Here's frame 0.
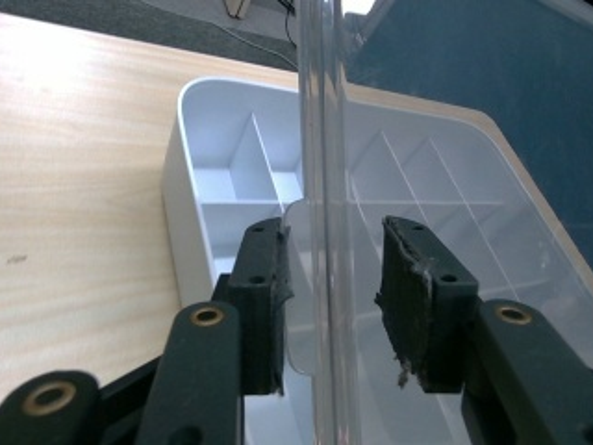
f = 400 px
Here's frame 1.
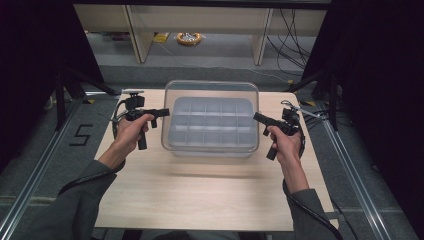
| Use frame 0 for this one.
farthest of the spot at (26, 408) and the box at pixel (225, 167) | the box at pixel (225, 167) |
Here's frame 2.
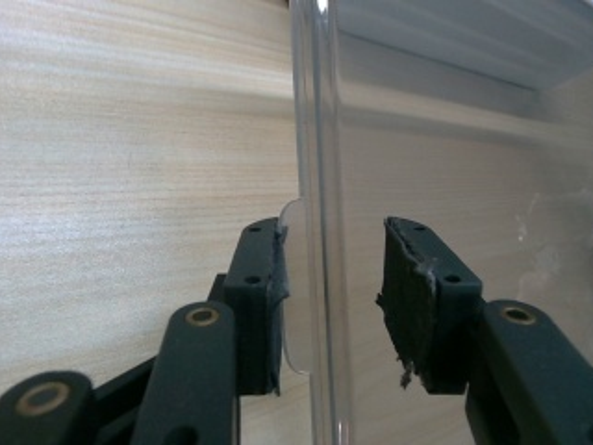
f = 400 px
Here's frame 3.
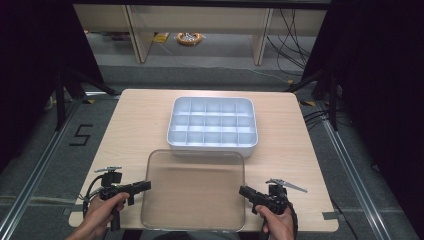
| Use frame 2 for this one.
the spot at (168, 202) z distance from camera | 13.6 cm |
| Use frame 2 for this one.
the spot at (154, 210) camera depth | 13.2 cm |
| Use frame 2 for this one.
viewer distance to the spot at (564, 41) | 26.8 cm |
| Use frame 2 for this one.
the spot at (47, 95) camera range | 12.6 cm |
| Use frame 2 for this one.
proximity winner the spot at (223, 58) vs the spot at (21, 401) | the spot at (21, 401) |
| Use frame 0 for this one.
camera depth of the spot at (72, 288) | 22.6 cm |
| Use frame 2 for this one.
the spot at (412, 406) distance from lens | 16.1 cm |
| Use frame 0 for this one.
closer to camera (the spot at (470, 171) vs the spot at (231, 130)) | the spot at (470, 171) |
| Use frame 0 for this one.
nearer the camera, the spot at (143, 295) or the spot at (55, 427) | the spot at (55, 427) |
